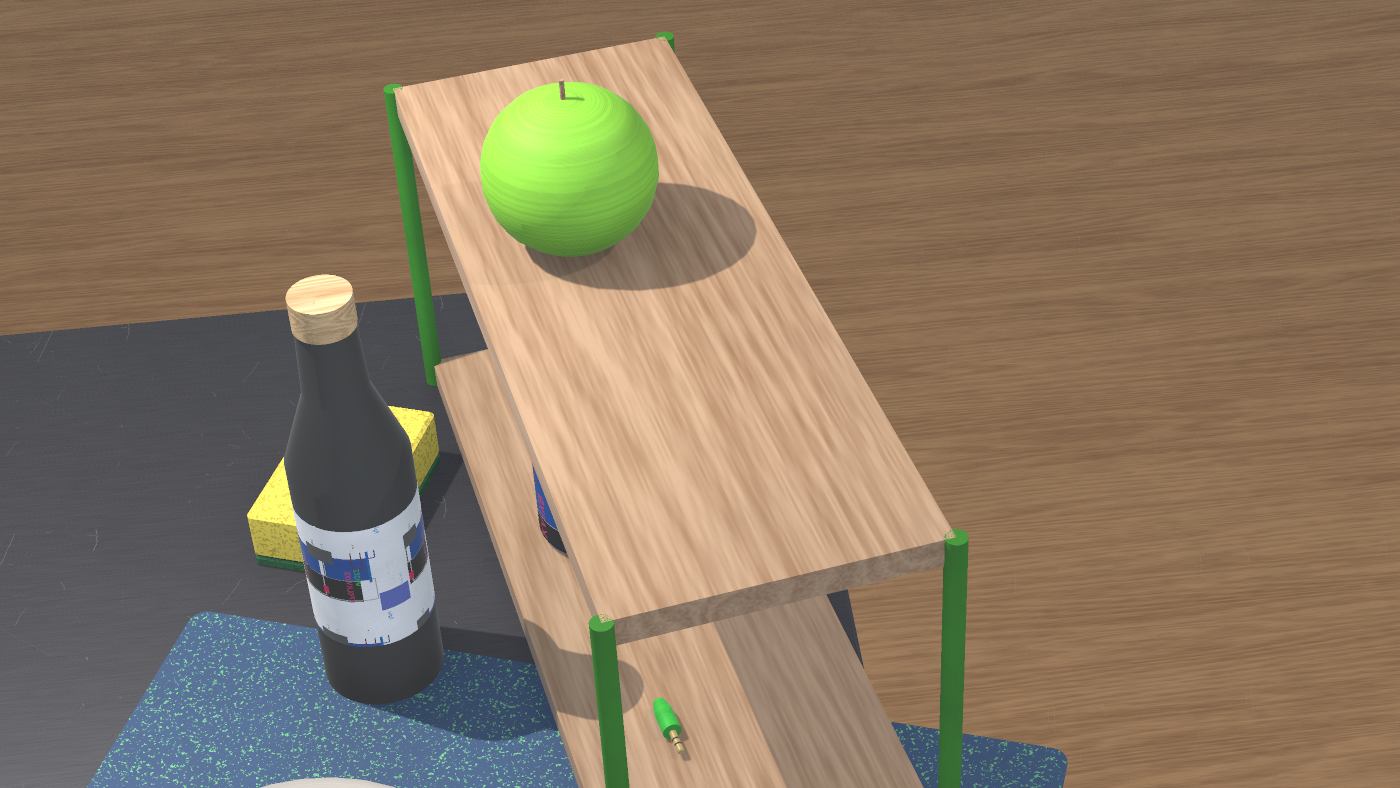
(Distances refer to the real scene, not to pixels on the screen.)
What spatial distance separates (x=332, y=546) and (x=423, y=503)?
185 millimetres

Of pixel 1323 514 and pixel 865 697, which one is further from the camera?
pixel 1323 514

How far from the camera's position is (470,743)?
3.858 ft

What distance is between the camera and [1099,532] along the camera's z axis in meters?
2.63

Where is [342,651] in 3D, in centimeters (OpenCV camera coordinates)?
(-17.5, 12.6, 118.1)

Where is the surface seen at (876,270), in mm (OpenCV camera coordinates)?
(222, -155, 3030)

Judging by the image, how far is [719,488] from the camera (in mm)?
1014

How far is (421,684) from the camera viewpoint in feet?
3.95

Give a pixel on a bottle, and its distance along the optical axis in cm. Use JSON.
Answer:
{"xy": [357, 509], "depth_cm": 112.0}

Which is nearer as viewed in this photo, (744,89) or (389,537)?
(389,537)

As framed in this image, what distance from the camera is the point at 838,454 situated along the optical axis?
1028 millimetres

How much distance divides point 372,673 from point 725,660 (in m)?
0.17

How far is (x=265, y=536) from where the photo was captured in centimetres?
126.9

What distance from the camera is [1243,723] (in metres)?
2.40

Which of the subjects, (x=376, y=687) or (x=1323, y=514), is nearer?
(x=376, y=687)

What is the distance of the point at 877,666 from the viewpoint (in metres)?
2.49

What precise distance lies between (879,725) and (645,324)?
0.739 ft

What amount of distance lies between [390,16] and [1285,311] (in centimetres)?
142.2
